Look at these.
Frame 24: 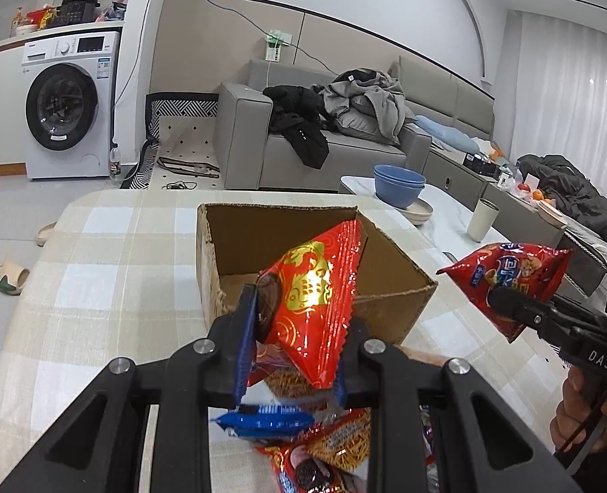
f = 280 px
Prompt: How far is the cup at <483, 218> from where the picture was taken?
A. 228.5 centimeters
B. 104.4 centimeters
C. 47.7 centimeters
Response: B. 104.4 centimeters

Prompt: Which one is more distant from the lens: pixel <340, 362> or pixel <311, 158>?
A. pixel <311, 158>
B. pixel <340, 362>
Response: A. pixel <311, 158>

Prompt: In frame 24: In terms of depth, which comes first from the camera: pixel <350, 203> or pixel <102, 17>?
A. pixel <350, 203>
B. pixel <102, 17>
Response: A. pixel <350, 203>

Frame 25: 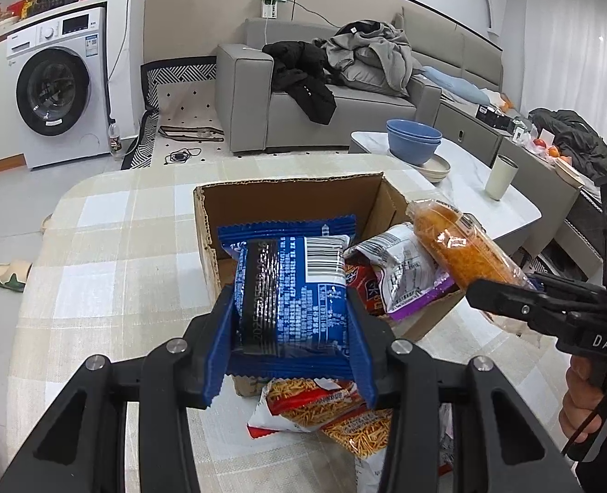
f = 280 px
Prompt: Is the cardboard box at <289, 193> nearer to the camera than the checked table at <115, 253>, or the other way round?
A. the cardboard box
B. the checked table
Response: A. the cardboard box

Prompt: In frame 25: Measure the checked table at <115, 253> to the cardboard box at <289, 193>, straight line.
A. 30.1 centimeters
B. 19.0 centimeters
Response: A. 30.1 centimeters

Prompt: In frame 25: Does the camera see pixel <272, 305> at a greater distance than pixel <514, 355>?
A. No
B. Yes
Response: A. No

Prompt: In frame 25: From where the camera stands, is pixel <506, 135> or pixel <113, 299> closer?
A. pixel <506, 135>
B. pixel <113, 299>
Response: B. pixel <113, 299>

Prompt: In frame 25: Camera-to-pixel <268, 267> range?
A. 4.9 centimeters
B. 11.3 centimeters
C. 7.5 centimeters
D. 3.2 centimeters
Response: B. 11.3 centimeters

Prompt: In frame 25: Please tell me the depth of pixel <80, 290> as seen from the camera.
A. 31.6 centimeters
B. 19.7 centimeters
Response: A. 31.6 centimeters

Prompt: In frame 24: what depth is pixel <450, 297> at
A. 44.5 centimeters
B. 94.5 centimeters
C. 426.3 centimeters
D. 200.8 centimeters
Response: A. 44.5 centimeters

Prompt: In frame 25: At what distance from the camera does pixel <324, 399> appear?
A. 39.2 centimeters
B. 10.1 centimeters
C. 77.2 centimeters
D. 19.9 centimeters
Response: D. 19.9 centimeters

